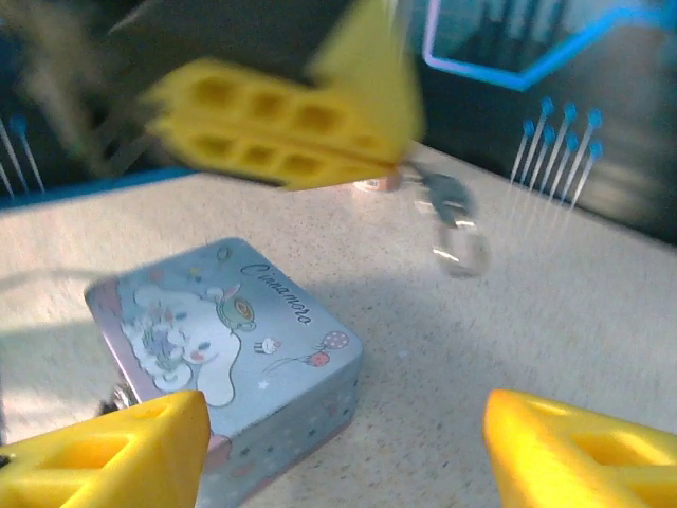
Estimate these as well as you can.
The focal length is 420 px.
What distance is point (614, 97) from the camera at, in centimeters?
Close to 55.6cm.
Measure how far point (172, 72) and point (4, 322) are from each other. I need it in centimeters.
Close to 39.7cm.
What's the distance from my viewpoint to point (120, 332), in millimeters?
Approximately 264mm.
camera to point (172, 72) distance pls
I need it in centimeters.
8.3cm or so.
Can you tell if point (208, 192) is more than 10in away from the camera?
yes
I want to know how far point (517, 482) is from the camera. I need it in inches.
Its depth is about 3.1in.
